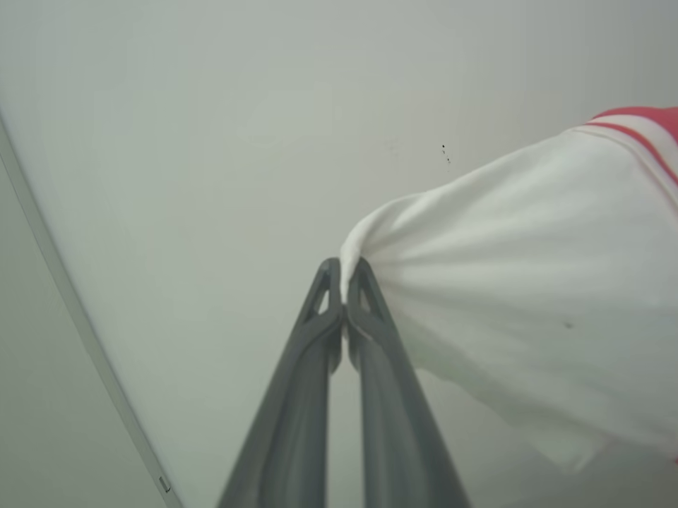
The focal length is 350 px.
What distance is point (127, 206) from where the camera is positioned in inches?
26.14

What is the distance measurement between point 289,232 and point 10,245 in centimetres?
42.9

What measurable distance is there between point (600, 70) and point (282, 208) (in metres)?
0.599

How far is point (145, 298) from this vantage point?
685 mm

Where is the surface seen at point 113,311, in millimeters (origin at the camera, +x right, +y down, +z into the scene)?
(-446, 114, 698)

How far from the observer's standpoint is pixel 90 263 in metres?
0.691

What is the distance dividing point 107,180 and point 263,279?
35.0cm

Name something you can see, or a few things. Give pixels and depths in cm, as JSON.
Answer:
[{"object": "pale wall", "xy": [224, 141], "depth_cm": 62.8}]

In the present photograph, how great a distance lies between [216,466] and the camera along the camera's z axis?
71.3 centimetres

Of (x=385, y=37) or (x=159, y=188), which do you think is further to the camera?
(x=159, y=188)

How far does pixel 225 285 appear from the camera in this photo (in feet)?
2.172

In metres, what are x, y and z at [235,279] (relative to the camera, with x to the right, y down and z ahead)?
(-0.193, 0.047, 0.658)

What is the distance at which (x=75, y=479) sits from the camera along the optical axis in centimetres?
57.7

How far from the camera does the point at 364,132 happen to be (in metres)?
0.601

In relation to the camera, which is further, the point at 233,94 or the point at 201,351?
the point at 201,351

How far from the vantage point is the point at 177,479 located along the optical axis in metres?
0.731

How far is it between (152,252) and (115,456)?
38.6cm
